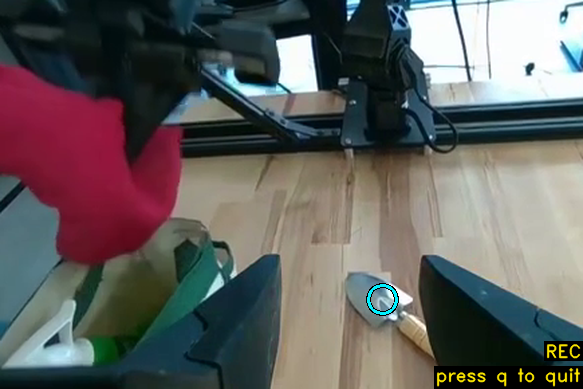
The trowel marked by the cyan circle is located 313 mm from the end effector's fingertips.
